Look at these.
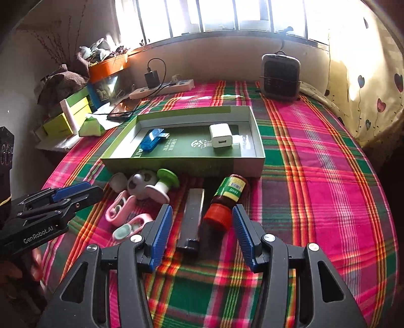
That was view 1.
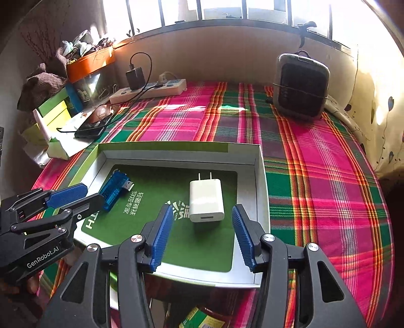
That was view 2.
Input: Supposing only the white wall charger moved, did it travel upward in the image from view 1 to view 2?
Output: no
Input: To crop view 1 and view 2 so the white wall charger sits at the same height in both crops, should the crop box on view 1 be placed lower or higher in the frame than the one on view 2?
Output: higher
